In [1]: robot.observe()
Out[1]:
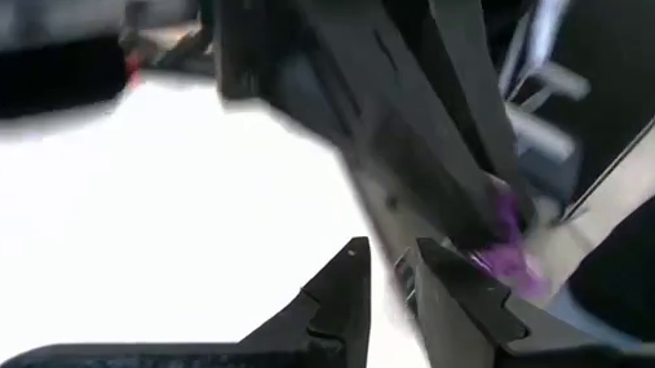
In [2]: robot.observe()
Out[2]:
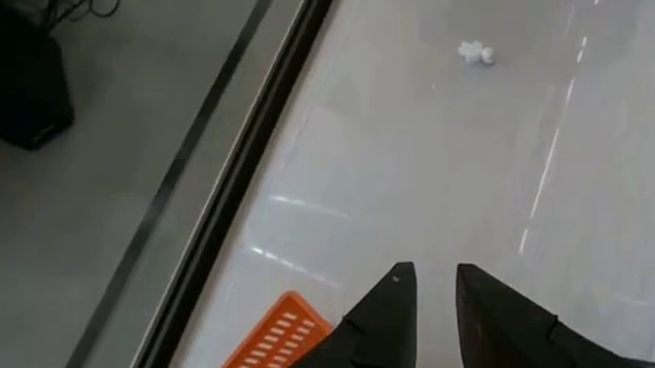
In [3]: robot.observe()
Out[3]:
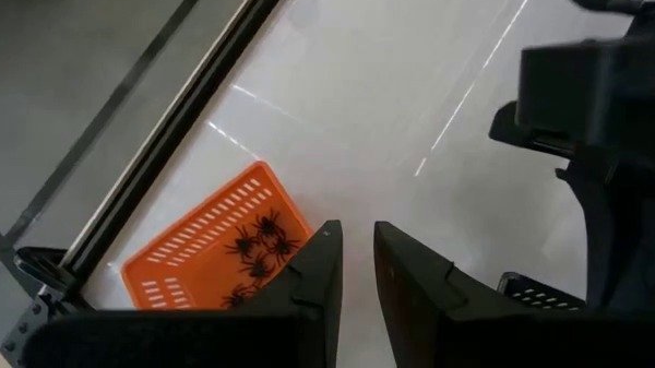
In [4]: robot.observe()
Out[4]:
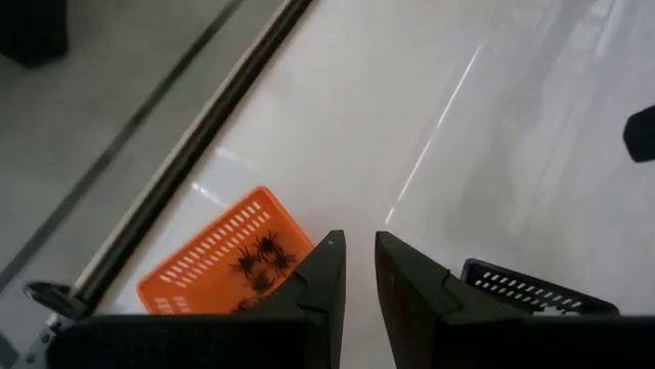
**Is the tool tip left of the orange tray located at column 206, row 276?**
no

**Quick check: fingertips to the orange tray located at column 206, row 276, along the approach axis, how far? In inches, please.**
7.9 inches

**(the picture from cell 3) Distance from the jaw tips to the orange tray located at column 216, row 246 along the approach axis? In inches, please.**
7.6 inches

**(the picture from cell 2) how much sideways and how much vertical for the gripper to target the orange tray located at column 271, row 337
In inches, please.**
left 4.0 inches, down 5.8 inches

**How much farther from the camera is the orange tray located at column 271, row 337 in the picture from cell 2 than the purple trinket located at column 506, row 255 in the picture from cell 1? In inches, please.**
9.5 inches

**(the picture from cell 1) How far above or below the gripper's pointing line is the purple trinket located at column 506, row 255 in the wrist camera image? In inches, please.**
up 0.5 inches

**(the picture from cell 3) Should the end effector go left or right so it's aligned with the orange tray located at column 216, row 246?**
left

